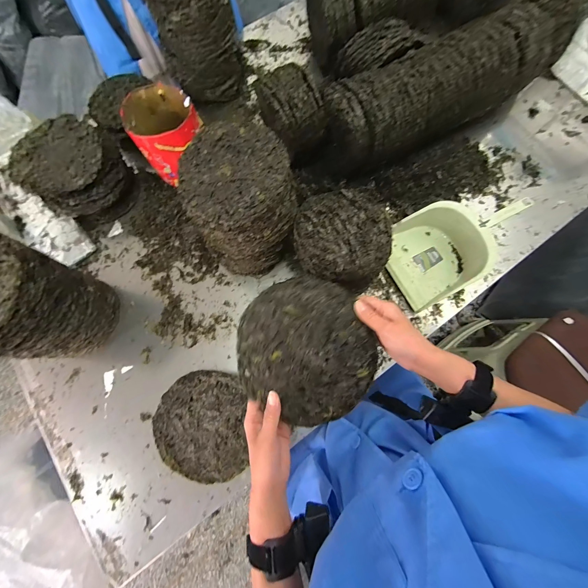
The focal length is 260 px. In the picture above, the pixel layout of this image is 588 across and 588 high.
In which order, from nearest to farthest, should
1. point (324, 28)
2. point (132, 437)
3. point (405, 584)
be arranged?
point (405, 584), point (132, 437), point (324, 28)

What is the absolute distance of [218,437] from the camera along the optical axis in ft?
1.72

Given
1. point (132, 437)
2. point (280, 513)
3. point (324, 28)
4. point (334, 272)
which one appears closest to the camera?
point (280, 513)

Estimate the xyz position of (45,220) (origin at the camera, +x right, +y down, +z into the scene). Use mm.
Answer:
(-703, -208, 737)

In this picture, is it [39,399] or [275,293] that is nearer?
[275,293]

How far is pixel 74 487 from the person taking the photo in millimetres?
577

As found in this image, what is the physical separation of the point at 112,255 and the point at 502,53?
3.643 ft

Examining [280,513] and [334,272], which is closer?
[280,513]

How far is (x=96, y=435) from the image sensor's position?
1.974ft

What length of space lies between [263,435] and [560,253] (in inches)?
52.43

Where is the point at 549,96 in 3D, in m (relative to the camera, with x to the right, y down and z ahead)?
(0.859, -0.663, 0.877)

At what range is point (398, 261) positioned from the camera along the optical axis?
2.197ft

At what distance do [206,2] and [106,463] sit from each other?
3.601 feet

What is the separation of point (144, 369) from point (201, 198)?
452 mm

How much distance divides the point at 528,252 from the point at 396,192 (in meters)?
0.38

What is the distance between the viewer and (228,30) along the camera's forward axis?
0.71m

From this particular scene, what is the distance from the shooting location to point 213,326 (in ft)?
2.19

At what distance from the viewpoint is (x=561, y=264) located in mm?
1017

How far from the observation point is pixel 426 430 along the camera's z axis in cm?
37.8

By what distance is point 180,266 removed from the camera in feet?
2.32

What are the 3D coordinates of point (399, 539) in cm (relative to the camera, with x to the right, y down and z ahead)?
(8.8, 20.6, 21.9)

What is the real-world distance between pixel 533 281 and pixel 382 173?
81.9cm

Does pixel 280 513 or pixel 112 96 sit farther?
pixel 112 96
